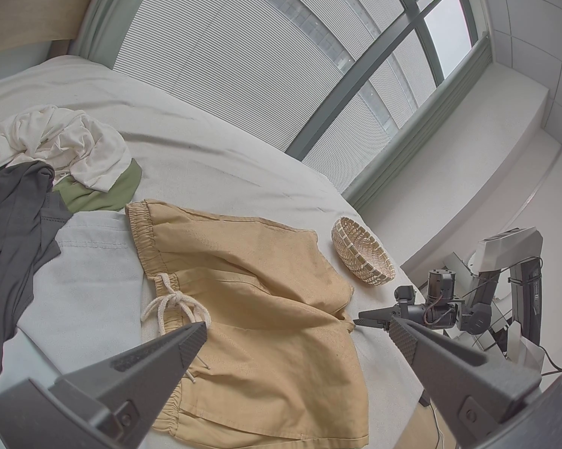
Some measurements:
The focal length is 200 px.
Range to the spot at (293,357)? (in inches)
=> 9.6 in
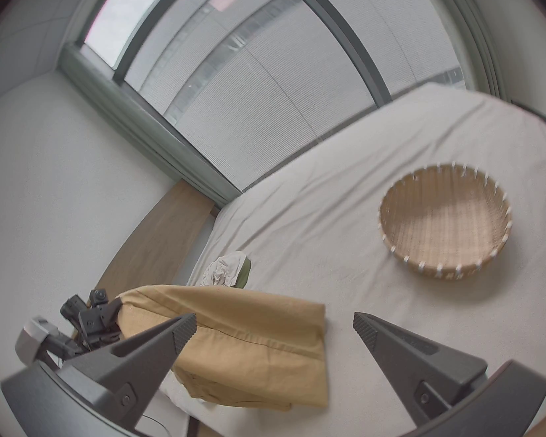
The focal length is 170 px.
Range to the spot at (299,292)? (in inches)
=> 17.8 in
